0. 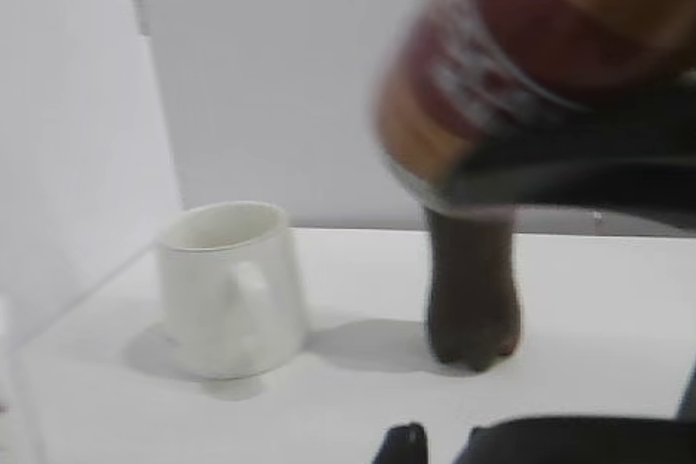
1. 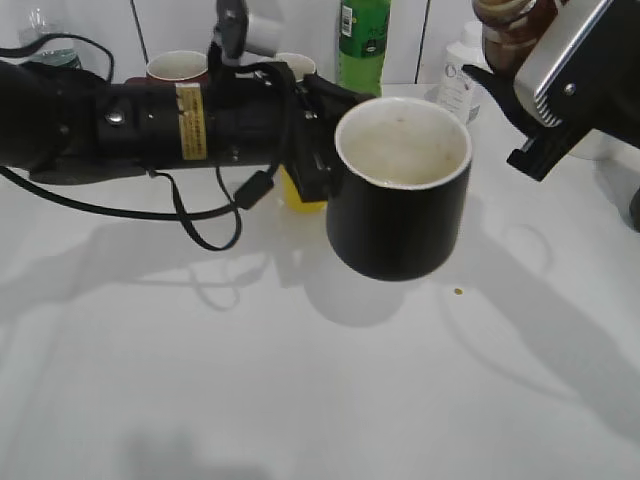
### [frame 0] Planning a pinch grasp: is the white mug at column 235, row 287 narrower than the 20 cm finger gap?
Yes.

